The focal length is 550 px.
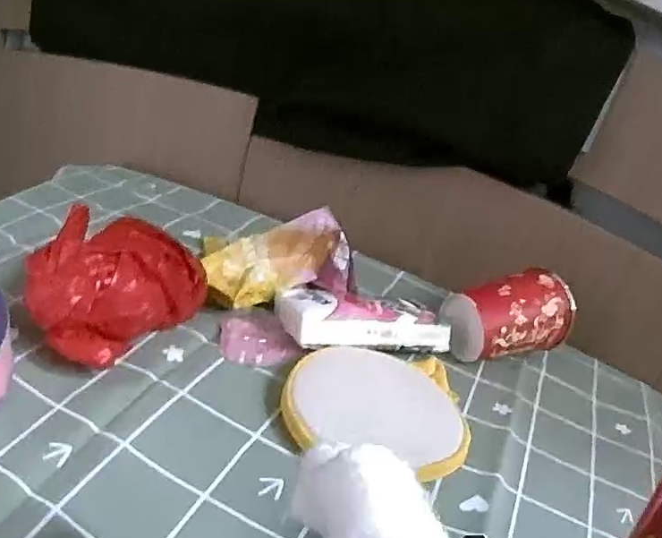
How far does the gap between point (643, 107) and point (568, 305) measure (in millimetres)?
176

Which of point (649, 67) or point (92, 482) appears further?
point (649, 67)

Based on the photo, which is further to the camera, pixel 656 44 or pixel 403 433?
pixel 656 44

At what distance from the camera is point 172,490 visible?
222 millimetres

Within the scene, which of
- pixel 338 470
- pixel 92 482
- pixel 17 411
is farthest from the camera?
pixel 17 411

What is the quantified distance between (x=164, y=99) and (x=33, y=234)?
0.720ft

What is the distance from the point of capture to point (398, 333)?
35.0 cm

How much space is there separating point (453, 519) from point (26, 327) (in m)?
0.267

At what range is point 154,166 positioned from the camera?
1.888 feet

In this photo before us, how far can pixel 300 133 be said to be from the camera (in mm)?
494

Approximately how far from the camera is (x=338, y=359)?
0.319 m

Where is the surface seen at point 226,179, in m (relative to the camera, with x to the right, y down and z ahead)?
(-0.105, -0.093, 0.546)

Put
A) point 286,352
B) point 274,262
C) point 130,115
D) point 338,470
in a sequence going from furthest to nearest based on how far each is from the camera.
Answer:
1. point 130,115
2. point 274,262
3. point 286,352
4. point 338,470

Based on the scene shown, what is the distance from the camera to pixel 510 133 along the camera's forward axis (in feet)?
1.368

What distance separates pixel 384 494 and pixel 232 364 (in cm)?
22.8

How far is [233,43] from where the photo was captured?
48.9 centimetres

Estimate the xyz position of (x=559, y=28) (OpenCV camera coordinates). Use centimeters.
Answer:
(16.5, -19.7, 37.5)

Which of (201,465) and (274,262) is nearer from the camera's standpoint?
(201,465)

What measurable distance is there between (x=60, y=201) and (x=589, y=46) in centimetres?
45.1

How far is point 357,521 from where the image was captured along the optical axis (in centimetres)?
9.0

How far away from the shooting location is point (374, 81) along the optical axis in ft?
1.469

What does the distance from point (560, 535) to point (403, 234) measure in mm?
301

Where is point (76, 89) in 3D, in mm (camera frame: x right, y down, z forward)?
(-302, -227, 586)
